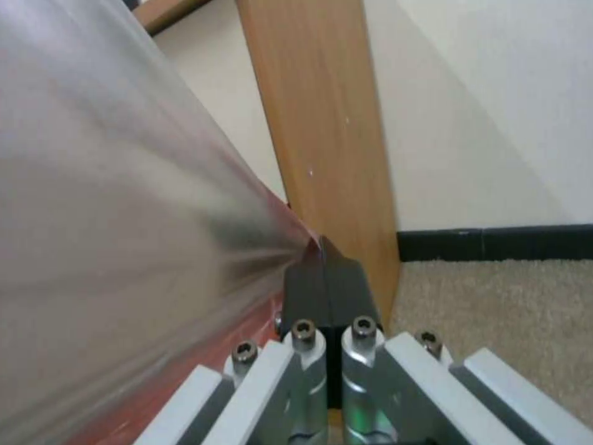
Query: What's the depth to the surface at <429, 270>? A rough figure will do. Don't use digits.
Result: sixty centimetres
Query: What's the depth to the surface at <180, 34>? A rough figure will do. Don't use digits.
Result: twenty-seven centimetres
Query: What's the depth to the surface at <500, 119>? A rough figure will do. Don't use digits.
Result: forty-eight centimetres
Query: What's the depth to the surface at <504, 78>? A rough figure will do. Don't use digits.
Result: forty-five centimetres
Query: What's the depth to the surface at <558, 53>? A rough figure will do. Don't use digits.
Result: forty-two centimetres
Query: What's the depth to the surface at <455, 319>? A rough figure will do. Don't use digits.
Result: fifty centimetres
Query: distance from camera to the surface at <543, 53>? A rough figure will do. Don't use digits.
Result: forty-two centimetres
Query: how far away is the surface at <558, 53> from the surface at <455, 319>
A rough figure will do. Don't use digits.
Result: thirty-three centimetres
